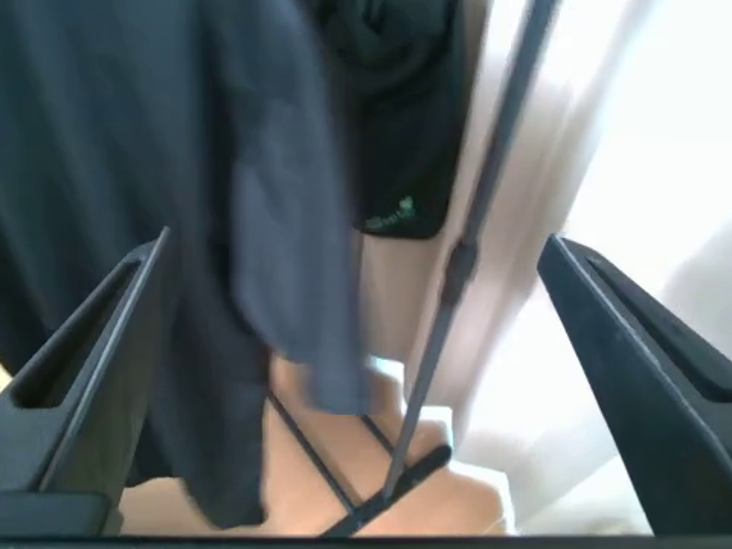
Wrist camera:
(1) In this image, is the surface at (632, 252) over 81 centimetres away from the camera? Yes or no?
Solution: No
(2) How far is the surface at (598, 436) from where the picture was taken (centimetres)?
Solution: 77.6
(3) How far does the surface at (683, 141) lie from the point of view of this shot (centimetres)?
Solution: 51.8
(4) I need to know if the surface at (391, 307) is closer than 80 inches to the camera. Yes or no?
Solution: Yes
